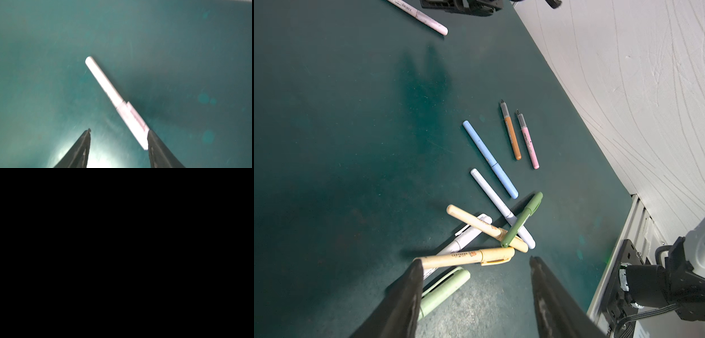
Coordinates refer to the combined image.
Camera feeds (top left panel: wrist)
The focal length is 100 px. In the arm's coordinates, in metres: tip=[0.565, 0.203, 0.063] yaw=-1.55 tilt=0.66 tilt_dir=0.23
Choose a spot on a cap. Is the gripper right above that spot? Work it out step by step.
Cap: at (132, 119)
Where the gripper would land: (122, 124)
Gap right in the picture ≈ 0.014 m
Gap up in the picture ≈ 0.009 m
Picture right, in the arm's axes = (cos(yaw), sin(yaw)) = (cos(-1.55), sin(-1.55)) = (0.021, -1.000)
Picture up, in the arm's axes = (-sin(yaw), cos(yaw)) = (1.000, 0.021)
Move = gap right × picture right + gap up × picture up = 0.014 × (0.021, -1.000) + 0.009 × (1.000, 0.021) = (0.009, -0.014) m
Target = tip + move = (0.565, 0.203) + (0.009, -0.014) = (0.574, 0.189) m
Distance to move = √(0.009² + (-0.014)²) = 0.017 m
Lined up (within 0.02 m)? 0.017 < 0.02, so yes
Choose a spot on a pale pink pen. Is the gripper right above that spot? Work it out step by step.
Pale pink pen: at (105, 82)
Where the gripper would land: (122, 124)
Gap right in the picture ≈ -0.021 m
Gap up in the picture ≈ 0.053 m
Picture right, in the arm's axes = (cos(yaw), sin(yaw)) = (cos(-1.55), sin(-1.55)) = (0.021, -1.000)
Picture up, in the arm's axes = (-sin(yaw), cos(yaw)) = (1.000, 0.021)
Move = gap right × picture right + gap up × picture up = -0.021 × (0.021, -1.000) + 0.053 × (1.000, 0.021) = (0.053, 0.022) m
Target = tip + move = (0.565, 0.203) + (0.053, 0.022) = (0.618, 0.225) m
Distance to move = √(0.053² + 0.022²) = 0.057 m
Lined up (within 0.02 m)? 0.057 ≥ 0.02, so no
